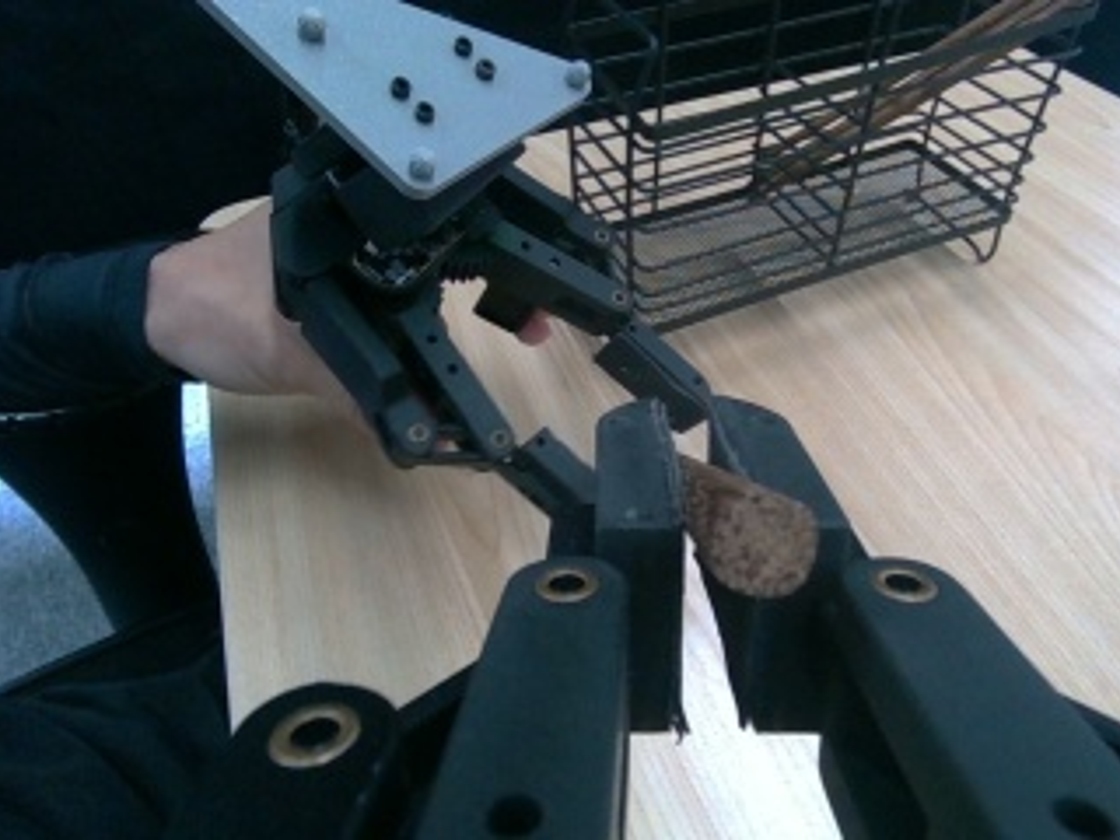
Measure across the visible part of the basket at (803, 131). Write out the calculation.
Real size: about 22.6 cm
Edges: (572, 164), (1027, 164)
Size in pixels = 1027 - 572 = 455 px
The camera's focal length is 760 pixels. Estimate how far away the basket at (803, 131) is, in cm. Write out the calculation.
Depth = focal length * real size / size in pixels = 760 * 22.6 / 455 = 37.7 cm
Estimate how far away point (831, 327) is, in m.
0.369
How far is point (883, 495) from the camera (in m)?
0.301
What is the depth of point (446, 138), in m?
0.180
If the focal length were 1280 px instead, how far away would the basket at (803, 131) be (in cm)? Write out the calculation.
Depth = focal length * real size / size in pixels = 1280 * 22.6 / 455 = 63.6 cm
